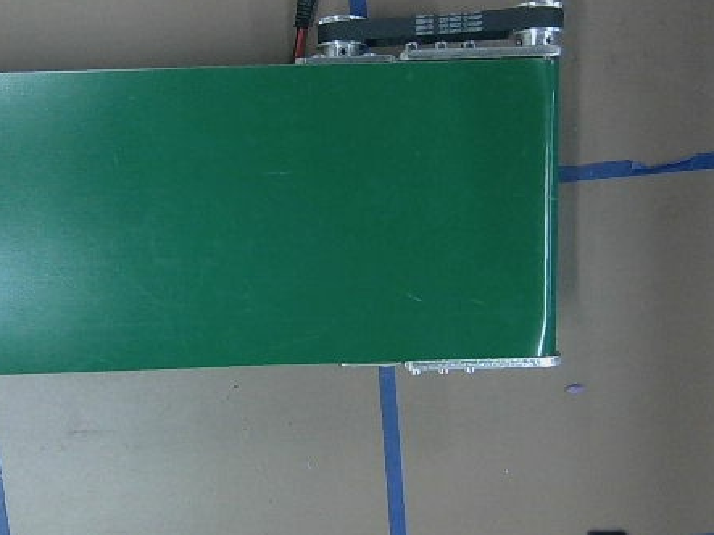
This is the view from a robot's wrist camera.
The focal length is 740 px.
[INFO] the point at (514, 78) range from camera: 0.369 meters
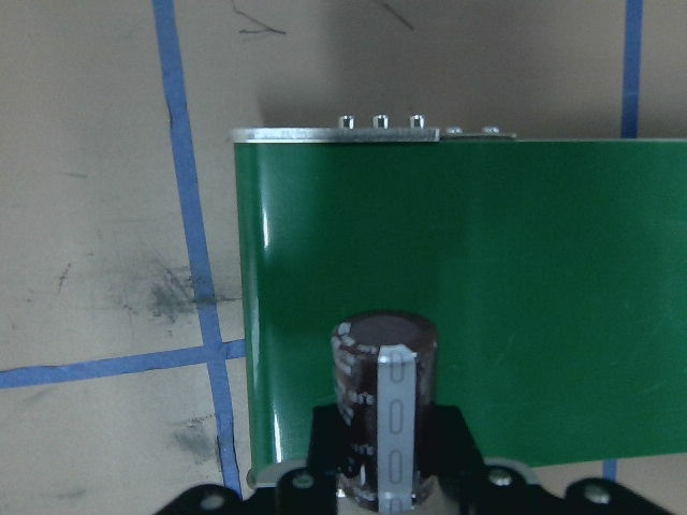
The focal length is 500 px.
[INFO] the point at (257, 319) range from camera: 0.207 meters
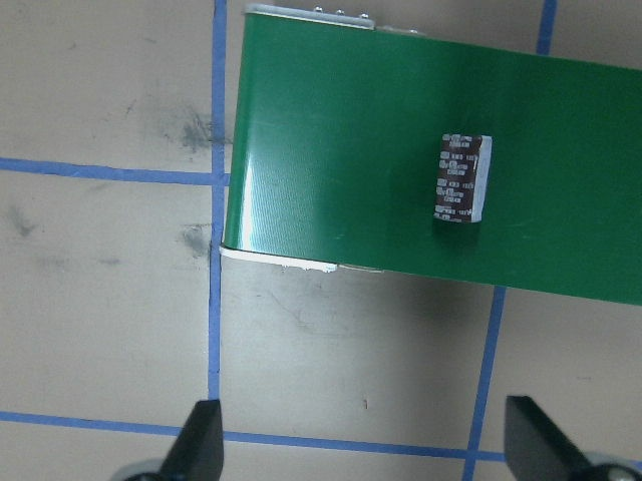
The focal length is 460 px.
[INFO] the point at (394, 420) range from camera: 0.423 meters
